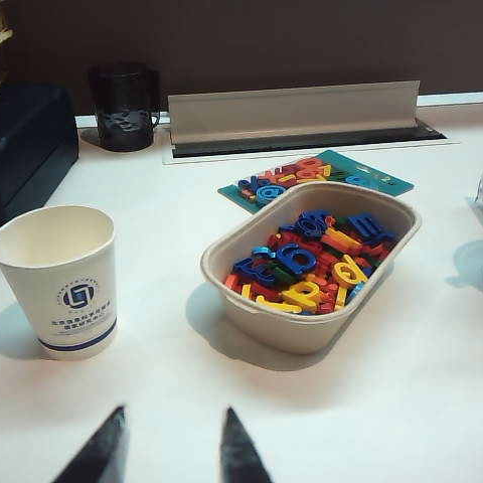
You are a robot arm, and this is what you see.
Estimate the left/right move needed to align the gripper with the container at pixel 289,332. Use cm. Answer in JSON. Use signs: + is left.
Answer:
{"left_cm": -5.1}
